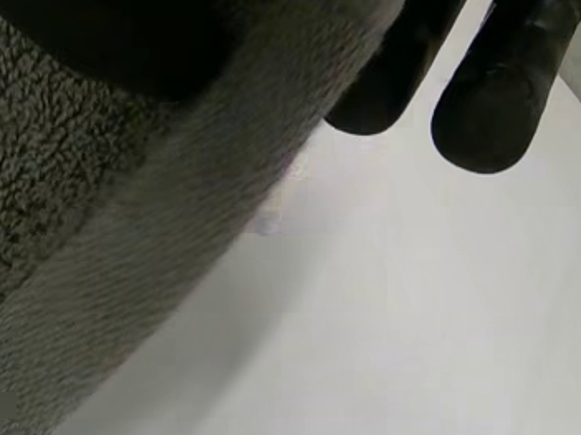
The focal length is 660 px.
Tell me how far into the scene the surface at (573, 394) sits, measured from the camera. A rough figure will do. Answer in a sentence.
That's 34 cm.
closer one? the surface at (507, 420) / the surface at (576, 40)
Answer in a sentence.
Pretty sure it's the surface at (507, 420).
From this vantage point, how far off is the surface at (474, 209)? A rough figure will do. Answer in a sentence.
Its depth is about 35 cm.
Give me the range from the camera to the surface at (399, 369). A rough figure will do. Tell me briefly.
26 cm or so.
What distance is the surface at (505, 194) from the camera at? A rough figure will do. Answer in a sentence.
It's about 39 cm away.
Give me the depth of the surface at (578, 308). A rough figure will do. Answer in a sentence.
Its depth is about 39 cm.
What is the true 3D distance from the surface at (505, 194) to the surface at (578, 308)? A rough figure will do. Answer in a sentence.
They're about 8 cm apart.
